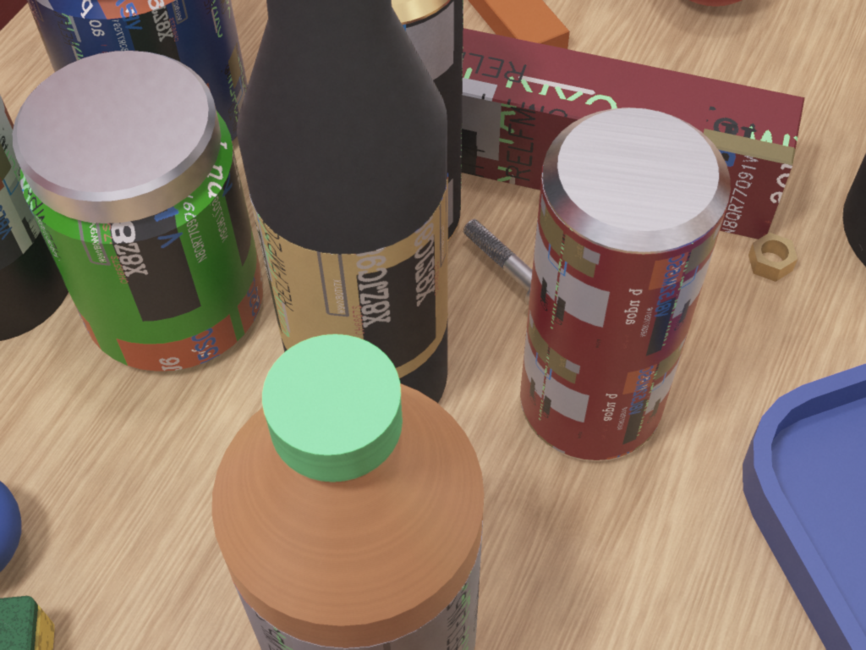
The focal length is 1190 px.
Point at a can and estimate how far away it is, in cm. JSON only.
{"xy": [616, 276], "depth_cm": 33.3}
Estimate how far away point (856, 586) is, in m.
0.403
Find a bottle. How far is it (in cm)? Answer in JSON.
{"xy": [351, 509], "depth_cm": 26.8}
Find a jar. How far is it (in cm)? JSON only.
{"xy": [141, 207], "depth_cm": 37.5}
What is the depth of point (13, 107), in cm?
53.1
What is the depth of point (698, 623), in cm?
39.9
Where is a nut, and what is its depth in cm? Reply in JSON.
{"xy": [776, 248], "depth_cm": 47.9}
